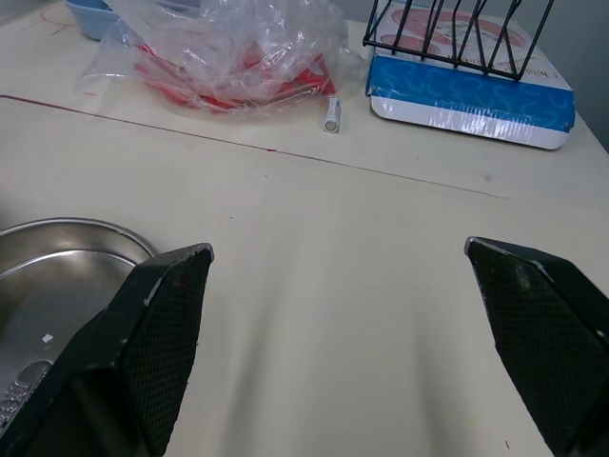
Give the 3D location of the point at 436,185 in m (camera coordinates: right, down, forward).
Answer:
(0.106, -0.036, 0.302)

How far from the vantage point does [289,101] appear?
33.1 cm

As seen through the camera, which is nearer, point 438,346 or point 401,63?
point 438,346

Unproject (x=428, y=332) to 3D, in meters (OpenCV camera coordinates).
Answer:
(0.066, 0.056, 0.199)

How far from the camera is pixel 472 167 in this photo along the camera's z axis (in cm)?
32.9

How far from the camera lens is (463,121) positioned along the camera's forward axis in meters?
0.356

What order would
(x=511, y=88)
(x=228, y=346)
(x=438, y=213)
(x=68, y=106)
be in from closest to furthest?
1. (x=228, y=346)
2. (x=438, y=213)
3. (x=68, y=106)
4. (x=511, y=88)

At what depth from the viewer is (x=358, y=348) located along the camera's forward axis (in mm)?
188

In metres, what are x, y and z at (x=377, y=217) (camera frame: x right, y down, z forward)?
(0.050, -0.008, 0.263)

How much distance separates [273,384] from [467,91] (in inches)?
12.98

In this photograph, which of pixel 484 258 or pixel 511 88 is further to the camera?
pixel 511 88

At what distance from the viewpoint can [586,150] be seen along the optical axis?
15.08 inches

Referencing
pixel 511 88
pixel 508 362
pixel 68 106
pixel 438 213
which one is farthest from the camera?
pixel 511 88

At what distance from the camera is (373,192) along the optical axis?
0.284 metres

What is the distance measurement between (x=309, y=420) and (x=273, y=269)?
3.33 inches

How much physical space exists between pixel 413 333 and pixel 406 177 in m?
0.147

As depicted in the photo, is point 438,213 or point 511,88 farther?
point 511,88

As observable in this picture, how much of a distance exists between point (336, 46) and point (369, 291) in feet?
0.839

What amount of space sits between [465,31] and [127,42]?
0.391 meters

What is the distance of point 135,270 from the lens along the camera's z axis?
0.253 ft

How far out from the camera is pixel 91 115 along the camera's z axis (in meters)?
0.311

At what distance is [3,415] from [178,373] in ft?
0.422

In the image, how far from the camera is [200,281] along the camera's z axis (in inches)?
3.63
